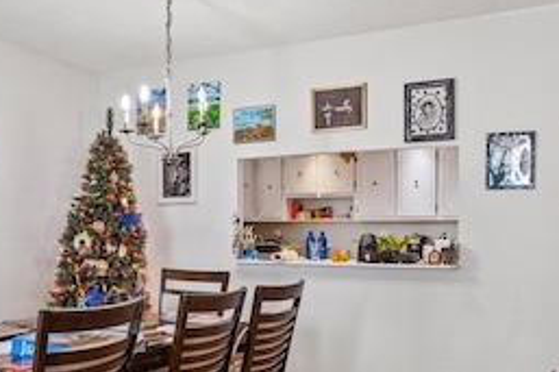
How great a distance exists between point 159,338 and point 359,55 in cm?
261

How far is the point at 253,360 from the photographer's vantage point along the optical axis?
2.91 meters

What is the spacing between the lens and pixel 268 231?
5444 mm

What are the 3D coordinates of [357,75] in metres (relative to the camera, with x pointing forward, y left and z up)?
(4.62, -0.50, 0.73)

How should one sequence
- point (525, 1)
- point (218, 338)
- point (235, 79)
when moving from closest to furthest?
point (218, 338) → point (525, 1) → point (235, 79)

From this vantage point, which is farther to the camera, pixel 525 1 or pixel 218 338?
pixel 525 1

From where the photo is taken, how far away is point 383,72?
14.9 ft

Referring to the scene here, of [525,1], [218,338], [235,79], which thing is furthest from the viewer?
[235,79]

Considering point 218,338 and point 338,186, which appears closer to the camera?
point 218,338

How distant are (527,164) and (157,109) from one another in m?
2.22

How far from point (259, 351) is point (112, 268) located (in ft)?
6.41

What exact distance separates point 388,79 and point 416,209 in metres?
1.01

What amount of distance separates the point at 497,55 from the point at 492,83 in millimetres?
171

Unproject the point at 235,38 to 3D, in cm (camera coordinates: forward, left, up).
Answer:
(465, 32, 100)

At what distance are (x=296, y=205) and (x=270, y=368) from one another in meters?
2.38

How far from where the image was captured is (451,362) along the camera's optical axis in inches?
166

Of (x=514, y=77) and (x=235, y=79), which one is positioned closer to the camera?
(x=514, y=77)

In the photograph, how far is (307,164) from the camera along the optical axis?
205 inches

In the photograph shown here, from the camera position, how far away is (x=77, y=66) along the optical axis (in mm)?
5274

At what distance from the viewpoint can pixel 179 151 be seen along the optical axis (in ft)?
15.7

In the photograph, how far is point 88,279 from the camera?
451 centimetres

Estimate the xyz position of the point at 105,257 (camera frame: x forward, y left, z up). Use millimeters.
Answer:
(4577, 1229, -507)

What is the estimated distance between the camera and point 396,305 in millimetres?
4406
